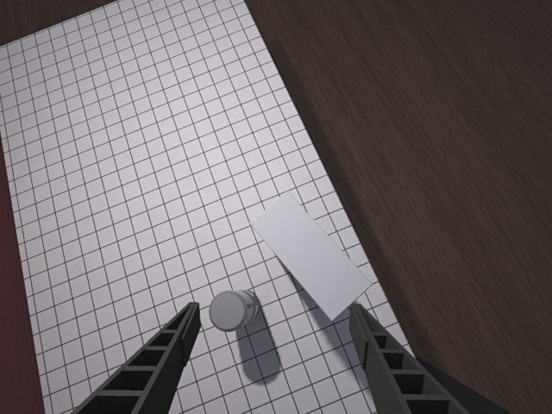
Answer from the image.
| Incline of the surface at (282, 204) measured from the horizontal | 0 deg |
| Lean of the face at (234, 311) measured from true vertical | 90 deg |
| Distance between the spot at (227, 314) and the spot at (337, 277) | 18 centimetres |
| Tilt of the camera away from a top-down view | 15 deg |
